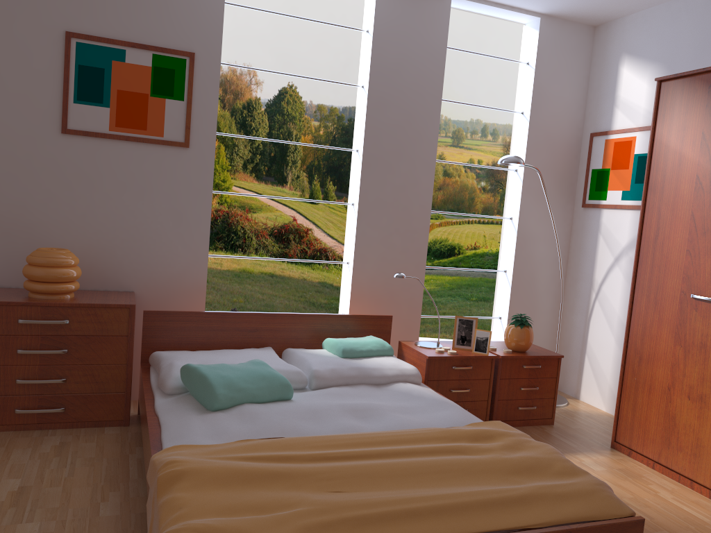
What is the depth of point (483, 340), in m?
3.465
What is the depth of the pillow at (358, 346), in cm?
340.4
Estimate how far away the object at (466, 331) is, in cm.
355.6
